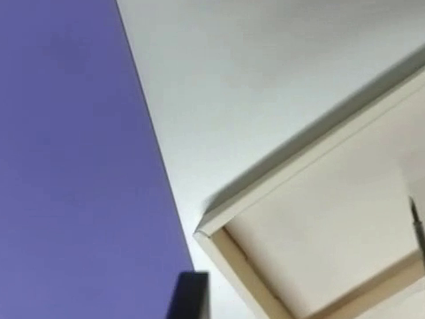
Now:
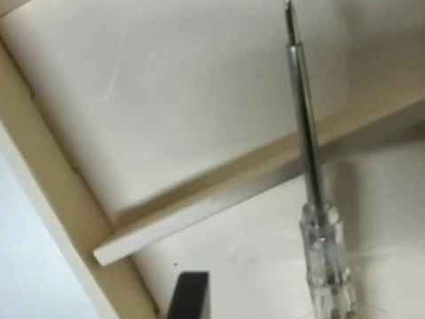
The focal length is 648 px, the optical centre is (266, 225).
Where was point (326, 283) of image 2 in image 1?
out of view
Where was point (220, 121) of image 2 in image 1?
[364, 255]
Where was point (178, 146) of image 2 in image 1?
[340, 274]
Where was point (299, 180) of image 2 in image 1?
[424, 288]
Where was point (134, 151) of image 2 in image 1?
[312, 281]
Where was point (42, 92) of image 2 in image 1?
[252, 256]
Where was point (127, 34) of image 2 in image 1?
[301, 215]
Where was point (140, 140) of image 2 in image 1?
[315, 274]
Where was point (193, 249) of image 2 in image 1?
out of view
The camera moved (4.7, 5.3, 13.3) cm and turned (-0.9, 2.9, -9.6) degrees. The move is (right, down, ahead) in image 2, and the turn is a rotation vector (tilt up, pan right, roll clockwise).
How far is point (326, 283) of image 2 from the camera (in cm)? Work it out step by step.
Same point in image 1: out of view, so can't triangulate
Depth ~ 20.8 cm
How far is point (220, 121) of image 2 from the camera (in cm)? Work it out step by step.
Same point in image 1: (364, 255)
Lens distortion: small
With the camera's turn undone = (364, 255) rotated by (0.9, -2.9, 9.6) degrees = (325, 258)
Parallax in y = 258 - 121 = 137 px
Pixels from centre = 258 - 225 = 33 px
Depth = (focal length * move down - pixels from centre * move ahead) / parallax = (648 * 5.3 - 33 * 13.3) / 137 = (3434.4 - 438.9) / 137 = 2995.5 / 137 = 21.9 cm
